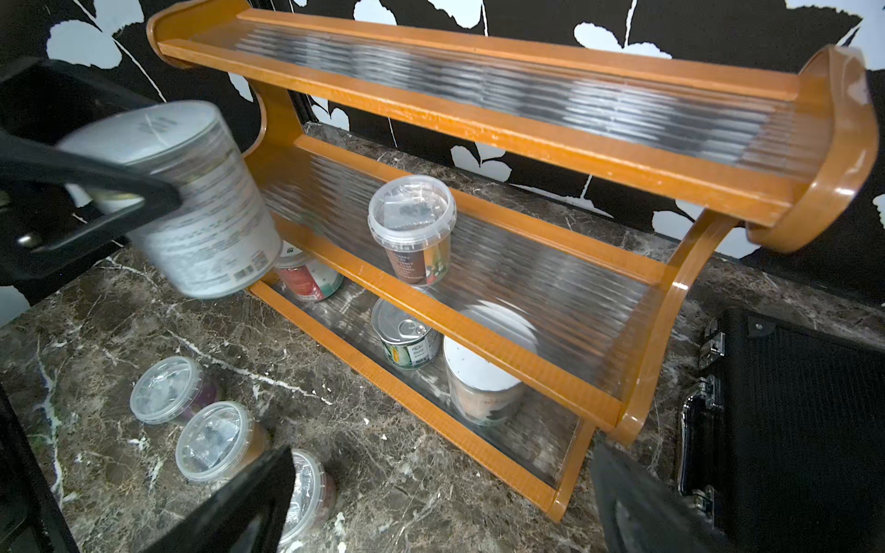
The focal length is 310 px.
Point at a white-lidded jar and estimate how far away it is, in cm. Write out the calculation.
Position in the image: (413, 212)
Edges: (370, 230), (451, 230)
Apparent span = 451 − 370 = 81 px
Physical span ≈ 6.0 cm
Distance = focal length × physical span ÷ apparent span = 310 × 6.0 ÷ 81 = 23.0 cm
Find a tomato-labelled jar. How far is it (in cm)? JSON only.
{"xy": [311, 279], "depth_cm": 41.9}
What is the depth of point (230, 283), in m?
0.223
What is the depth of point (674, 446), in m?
0.323
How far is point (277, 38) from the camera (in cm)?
28.3
